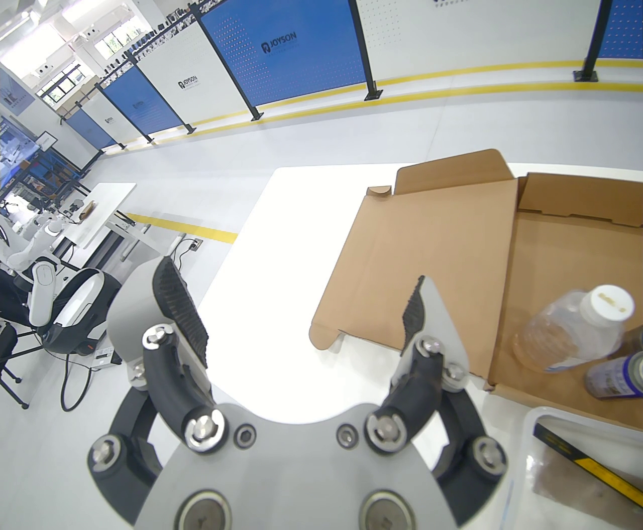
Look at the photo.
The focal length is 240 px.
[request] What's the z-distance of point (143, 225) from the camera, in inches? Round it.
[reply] 105 inches
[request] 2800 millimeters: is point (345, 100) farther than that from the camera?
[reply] no
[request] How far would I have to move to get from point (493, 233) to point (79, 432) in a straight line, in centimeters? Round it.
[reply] 251 centimeters
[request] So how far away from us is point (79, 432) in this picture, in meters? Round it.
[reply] 1.53 meters
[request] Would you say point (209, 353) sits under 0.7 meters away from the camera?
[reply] yes
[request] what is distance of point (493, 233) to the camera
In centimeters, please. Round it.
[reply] 34 centimeters
